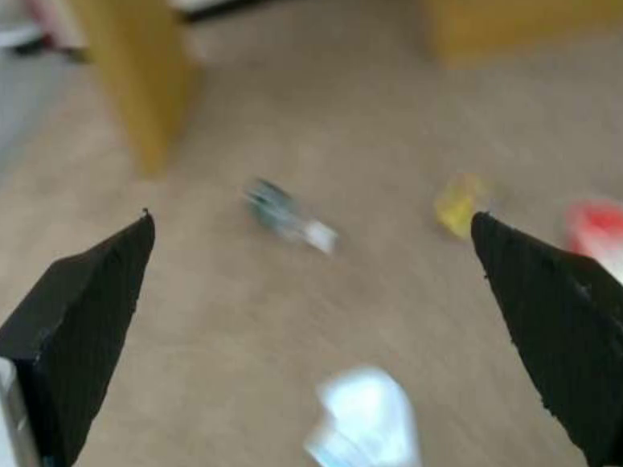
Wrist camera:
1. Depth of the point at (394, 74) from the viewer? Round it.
about 85 cm
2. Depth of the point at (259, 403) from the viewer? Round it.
about 51 cm
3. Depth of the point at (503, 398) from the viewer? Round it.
about 45 cm
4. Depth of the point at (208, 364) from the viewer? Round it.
about 56 cm
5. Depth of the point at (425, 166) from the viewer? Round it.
about 68 cm
